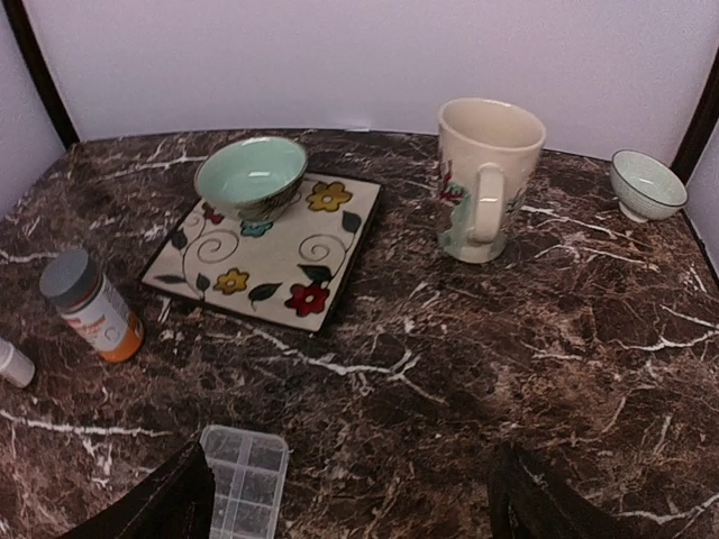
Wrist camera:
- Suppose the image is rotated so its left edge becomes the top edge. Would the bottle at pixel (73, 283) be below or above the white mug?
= above
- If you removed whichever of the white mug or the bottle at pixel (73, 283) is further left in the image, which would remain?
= the white mug
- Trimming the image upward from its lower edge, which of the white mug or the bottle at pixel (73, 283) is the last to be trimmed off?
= the white mug
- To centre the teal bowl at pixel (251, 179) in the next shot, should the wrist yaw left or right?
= left
